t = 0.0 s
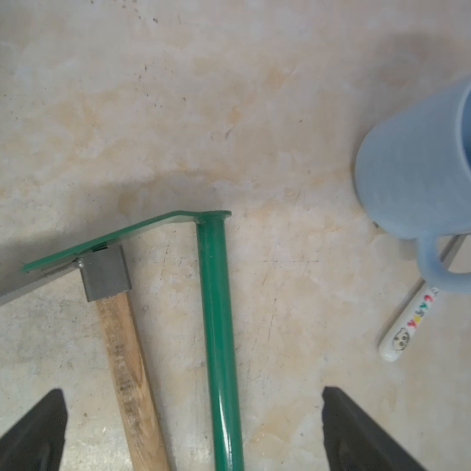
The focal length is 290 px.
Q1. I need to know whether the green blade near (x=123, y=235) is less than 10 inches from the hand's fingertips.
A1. Yes

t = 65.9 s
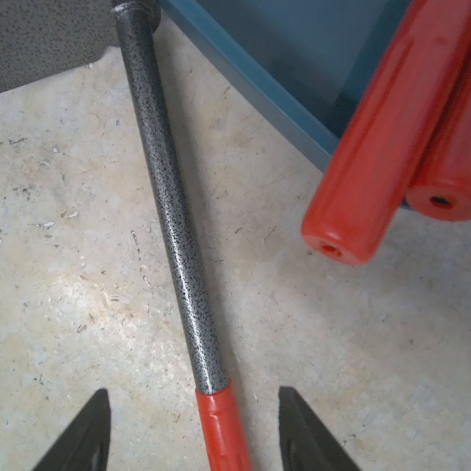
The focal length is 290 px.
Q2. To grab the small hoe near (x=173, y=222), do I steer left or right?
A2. Left!

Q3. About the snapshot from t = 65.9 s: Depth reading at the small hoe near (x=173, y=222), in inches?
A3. It's about 6.9 inches away.

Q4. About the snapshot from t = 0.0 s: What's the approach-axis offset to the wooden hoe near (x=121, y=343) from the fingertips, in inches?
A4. Estimated 3.1 inches.

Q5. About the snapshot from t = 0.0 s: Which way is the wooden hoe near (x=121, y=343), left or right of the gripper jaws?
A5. From what I can see, left.

